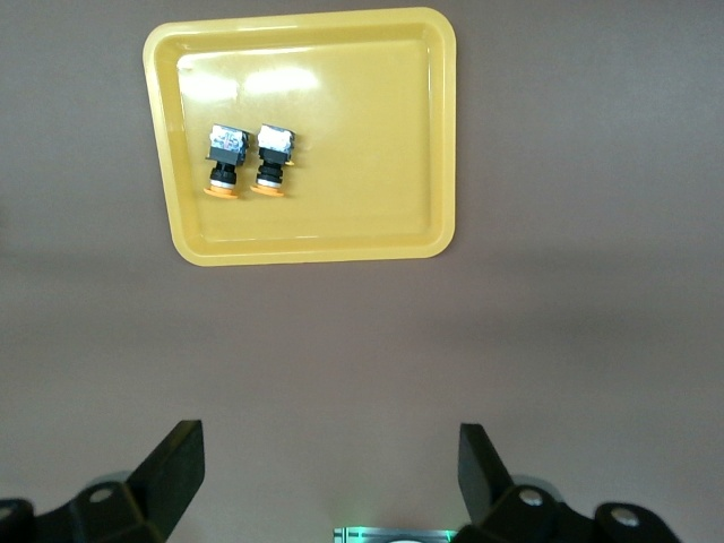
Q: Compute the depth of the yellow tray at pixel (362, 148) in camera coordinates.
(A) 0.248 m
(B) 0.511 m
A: B
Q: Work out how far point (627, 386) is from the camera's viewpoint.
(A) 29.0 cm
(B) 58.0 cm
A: B
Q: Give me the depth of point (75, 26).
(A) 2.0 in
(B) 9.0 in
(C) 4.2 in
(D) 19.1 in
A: D
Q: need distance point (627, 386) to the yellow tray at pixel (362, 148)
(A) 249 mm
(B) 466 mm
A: B
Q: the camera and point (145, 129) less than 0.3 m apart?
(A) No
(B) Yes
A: A
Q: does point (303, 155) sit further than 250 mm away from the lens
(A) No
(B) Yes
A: B
